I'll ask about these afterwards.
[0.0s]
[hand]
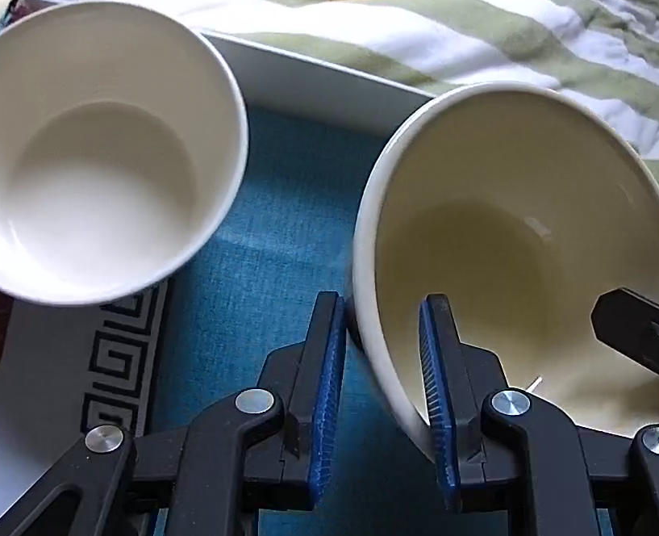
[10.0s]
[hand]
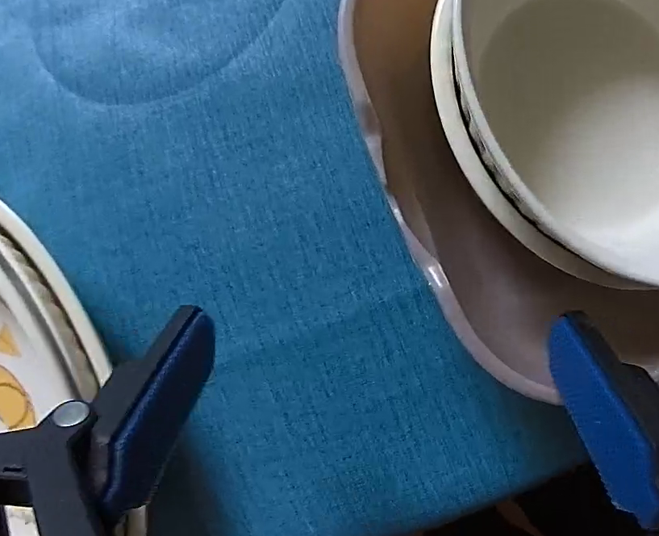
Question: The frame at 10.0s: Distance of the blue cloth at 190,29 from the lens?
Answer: about 18.0 cm

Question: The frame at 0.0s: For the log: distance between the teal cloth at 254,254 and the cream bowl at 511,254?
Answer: about 10.3 cm

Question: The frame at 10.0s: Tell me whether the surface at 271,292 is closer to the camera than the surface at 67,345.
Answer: no

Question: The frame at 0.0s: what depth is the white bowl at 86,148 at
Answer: about 19.0 cm

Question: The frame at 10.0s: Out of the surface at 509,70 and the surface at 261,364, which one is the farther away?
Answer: the surface at 261,364

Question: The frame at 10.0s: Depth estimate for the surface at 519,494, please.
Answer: about 18.3 cm

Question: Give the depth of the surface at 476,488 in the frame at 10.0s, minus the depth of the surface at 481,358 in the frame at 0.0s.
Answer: 8.3 cm

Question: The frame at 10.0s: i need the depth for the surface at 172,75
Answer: about 18.1 cm

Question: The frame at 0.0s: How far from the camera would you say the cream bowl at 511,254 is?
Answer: about 16.9 cm

